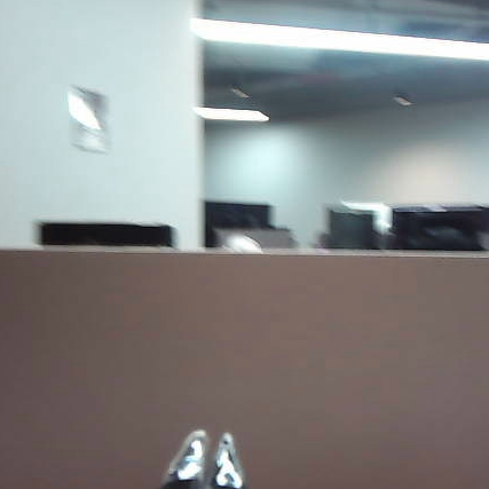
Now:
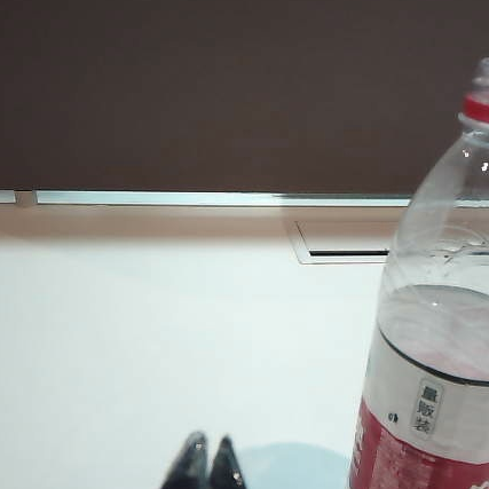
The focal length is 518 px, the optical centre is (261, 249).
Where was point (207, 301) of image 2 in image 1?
out of view
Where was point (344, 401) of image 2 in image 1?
out of view
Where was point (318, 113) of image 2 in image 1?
[307, 428]
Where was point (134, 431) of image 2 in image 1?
out of view
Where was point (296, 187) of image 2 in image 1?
out of view
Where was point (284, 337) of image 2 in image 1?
out of view
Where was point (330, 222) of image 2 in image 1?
out of view
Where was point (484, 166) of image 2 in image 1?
out of view
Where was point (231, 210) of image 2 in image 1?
out of view
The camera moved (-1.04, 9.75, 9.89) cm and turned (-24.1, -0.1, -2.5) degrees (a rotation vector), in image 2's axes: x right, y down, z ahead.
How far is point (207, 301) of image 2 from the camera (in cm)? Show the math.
Match in image 1: out of view, so can't triangulate
Estimated depth ~ 45.5 cm
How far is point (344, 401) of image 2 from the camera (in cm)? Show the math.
Match in image 1: out of view, so can't triangulate
Estimated depth ~ 35.2 cm
